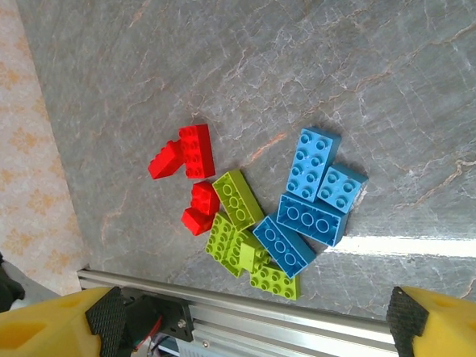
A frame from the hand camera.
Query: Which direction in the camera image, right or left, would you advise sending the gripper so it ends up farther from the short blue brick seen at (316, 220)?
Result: Left
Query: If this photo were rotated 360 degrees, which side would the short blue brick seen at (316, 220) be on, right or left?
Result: Right
